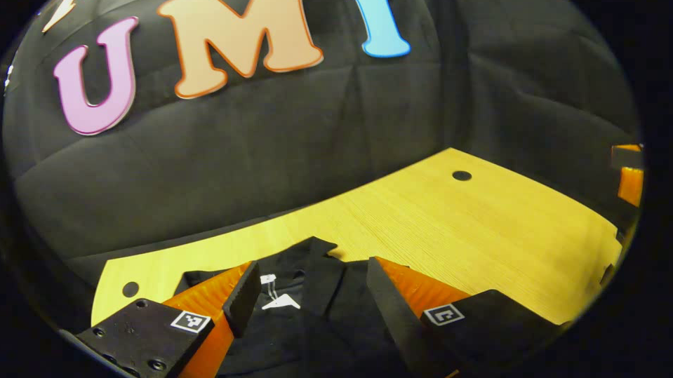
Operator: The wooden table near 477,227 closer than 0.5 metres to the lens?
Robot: Yes
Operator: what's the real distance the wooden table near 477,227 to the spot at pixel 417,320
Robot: I'd say 33.1 centimetres.
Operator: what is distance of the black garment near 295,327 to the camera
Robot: It's 22.7 centimetres away.
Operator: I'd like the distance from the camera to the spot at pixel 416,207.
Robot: Estimated at 41.2 centimetres.
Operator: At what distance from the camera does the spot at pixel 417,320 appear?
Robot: Somewhere near 7.3 centimetres.
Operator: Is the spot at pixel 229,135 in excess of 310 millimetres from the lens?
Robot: Yes
